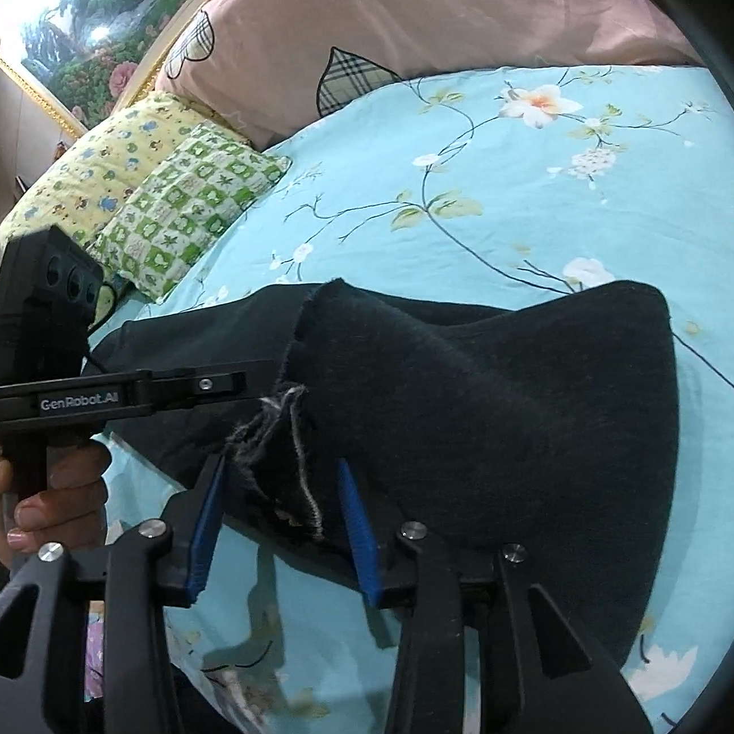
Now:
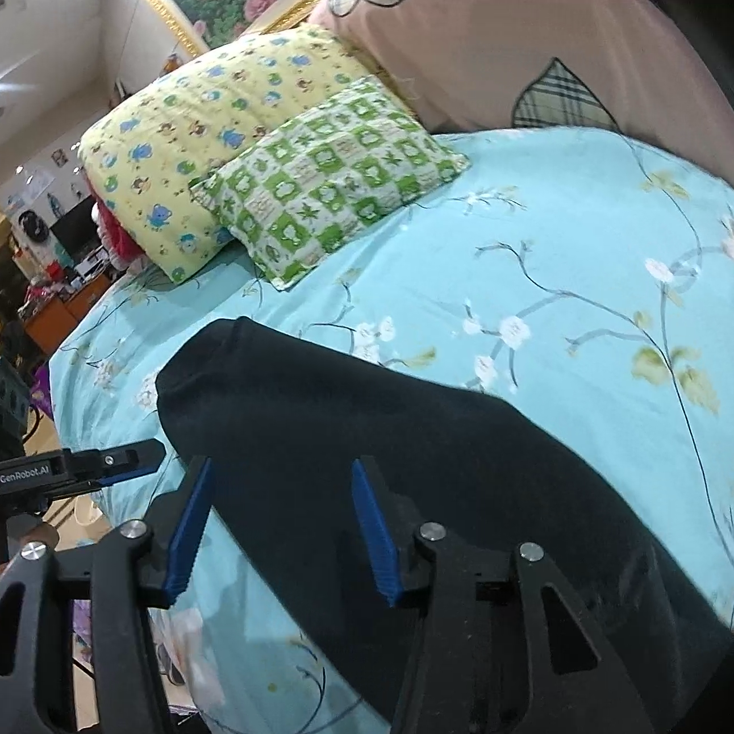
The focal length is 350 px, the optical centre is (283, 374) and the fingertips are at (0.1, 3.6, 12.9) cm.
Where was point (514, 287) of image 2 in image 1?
[306, 227]
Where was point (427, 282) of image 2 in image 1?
[250, 253]
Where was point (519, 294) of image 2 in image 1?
[309, 229]
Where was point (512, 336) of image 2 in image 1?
[300, 255]
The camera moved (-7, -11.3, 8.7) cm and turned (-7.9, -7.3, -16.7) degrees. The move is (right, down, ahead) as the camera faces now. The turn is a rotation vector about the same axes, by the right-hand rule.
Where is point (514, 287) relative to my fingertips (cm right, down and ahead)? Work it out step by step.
Match in image 1: (306, 227)
Lens distortion: too large to triangulate
Depth by eye ~ 23.2 cm
Right of the camera ~ 18.8 cm
Down from the camera ~ -7.1 cm
From the fingertips = (right, down, depth) - fingertips = (18.8, -7.1, 23.2) - (0.1, 3.6, 12.9) = (18.7, -10.7, 10.3) cm
Between the fingers? no
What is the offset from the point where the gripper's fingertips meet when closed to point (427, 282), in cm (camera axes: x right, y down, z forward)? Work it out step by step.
Match in image 1: (250, 253)
Lens distortion: too large to triangulate
Depth by eye ~ 29.2 cm
Right of the camera ~ 13.1 cm
Down from the camera ~ -8.4 cm
From the fingertips = (right, down, depth) - fingertips = (13.1, -8.4, 29.2) - (0.1, 3.6, 12.9) = (13.0, -12.0, 16.3) cm
Between the fingers? no
